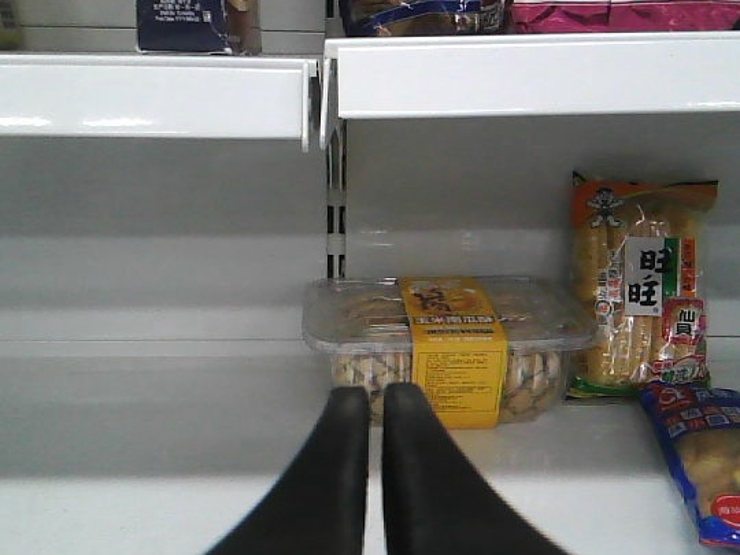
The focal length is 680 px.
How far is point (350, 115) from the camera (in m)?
0.261
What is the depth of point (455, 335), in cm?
52.2
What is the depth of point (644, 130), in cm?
62.8
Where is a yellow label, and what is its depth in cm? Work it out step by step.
Position in the image: (452, 351)
Opposite edges: (412, 357), (506, 344)
Size in pixels = √((506 - 412)² + (357 - 344)²) = 95 px
True size ≈ 7.2 cm
Distance = focal length × true size / size in pixels = 680 × 7.2 / 95 = 51.5 cm
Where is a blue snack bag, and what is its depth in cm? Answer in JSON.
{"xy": [735, 466], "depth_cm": 45.6}
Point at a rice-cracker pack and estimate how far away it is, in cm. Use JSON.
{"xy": [639, 288], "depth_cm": 60.2}
